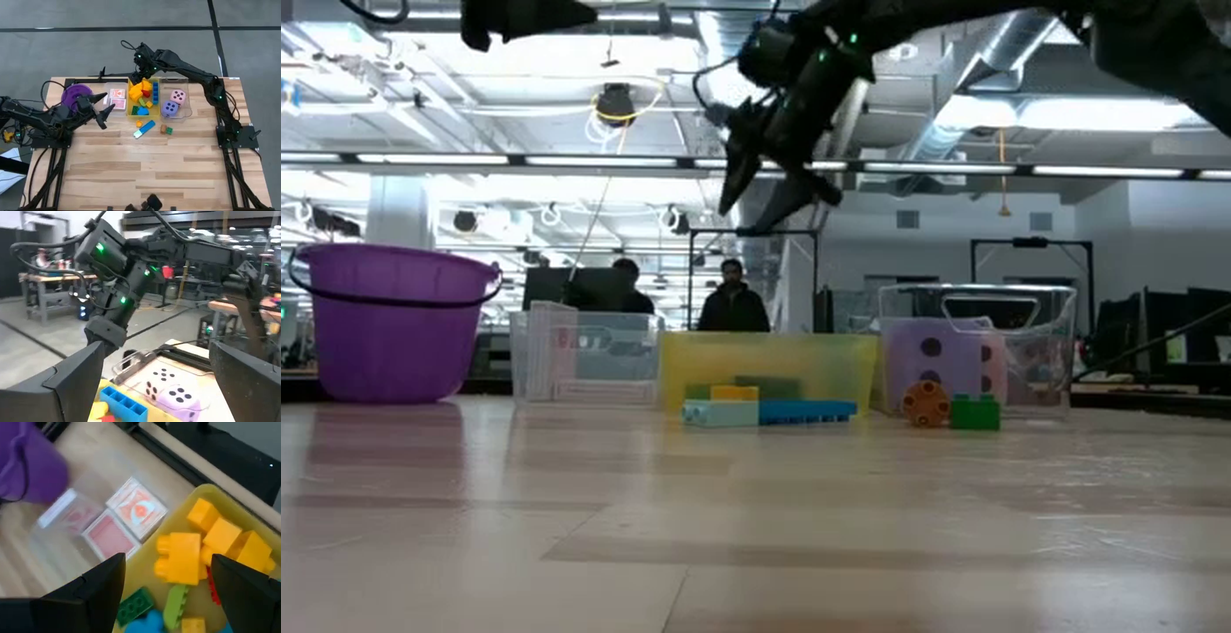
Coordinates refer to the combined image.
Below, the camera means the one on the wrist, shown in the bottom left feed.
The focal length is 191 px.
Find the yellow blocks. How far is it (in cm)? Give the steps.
Location: (186, 556)
Endpoints: (175, 582), (181, 532)
Size in the image = sqrt((181 - 175)**2 + (582 - 532)**2) = 50 px
Actual size ~ 6.4 cm
Distance from the camera = focal length * actual size / size in the image = 191 * 6.4 / 50 = 24.4 cm
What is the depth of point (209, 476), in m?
0.30
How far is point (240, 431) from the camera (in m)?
1.17
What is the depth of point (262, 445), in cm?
111.4
